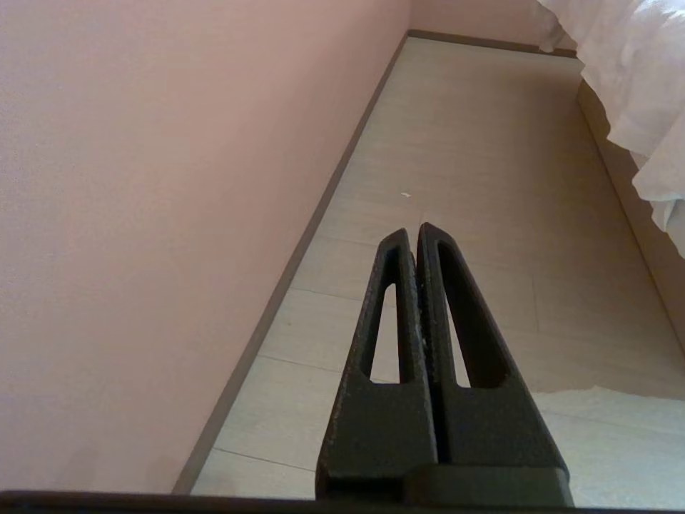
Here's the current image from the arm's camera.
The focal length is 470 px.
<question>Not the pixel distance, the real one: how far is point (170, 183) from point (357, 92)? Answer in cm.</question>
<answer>109.0 cm</answer>
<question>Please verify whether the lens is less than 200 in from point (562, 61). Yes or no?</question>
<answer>Yes</answer>
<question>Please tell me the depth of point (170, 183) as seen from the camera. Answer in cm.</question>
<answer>55.4 cm</answer>
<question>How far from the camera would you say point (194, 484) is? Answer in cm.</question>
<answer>74.5 cm</answer>
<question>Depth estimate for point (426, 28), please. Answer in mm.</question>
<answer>2734 mm</answer>
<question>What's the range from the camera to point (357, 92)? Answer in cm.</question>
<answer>151.7 cm</answer>
